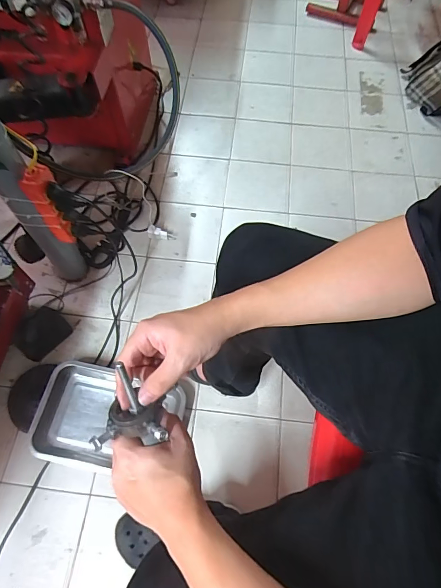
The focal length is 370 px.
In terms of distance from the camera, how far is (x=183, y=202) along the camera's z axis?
1.155m

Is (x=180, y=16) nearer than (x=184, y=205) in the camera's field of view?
No

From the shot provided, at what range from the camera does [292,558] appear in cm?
30.7

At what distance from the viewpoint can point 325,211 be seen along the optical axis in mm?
1143

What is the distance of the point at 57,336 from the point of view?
94.6 cm

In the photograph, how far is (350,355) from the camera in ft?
1.226

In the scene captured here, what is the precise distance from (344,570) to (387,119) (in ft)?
4.871

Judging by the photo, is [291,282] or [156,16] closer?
[291,282]

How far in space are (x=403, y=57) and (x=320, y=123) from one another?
593mm

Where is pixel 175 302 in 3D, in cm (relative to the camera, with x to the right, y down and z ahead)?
(-12.4, 2.5, 102.1)

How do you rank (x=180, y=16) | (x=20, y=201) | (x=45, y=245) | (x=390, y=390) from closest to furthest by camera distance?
(x=390, y=390) < (x=20, y=201) < (x=45, y=245) < (x=180, y=16)

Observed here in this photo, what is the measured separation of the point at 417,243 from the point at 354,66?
1512 millimetres

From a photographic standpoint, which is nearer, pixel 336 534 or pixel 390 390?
pixel 336 534

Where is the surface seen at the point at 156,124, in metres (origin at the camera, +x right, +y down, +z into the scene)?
(-0.230, -0.612, 1.322)

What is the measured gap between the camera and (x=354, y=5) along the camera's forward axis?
1699mm

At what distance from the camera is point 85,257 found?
1063 mm

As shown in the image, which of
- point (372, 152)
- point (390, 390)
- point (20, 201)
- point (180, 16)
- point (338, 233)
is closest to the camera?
point (390, 390)

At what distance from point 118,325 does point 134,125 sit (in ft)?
2.917

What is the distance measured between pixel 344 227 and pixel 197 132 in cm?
60.9

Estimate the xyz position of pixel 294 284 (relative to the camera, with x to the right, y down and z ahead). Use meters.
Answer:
(0.071, -0.009, 0.357)

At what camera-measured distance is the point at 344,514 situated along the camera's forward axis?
0.326 metres

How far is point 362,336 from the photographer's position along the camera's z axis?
1.224 feet

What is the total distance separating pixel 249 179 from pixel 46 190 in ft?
2.210
